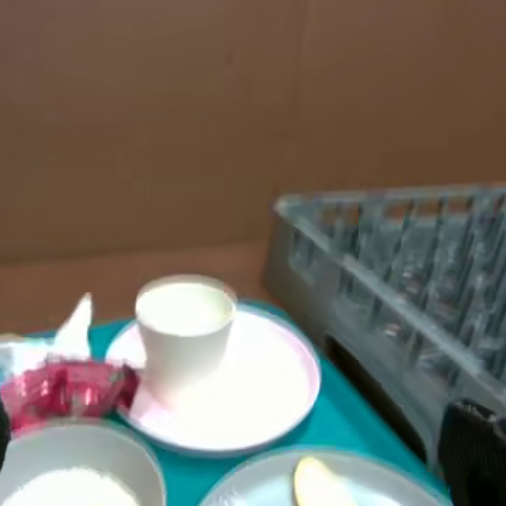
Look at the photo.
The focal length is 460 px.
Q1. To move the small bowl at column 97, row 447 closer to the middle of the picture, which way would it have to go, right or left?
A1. right

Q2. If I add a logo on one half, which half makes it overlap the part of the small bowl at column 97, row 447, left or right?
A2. left

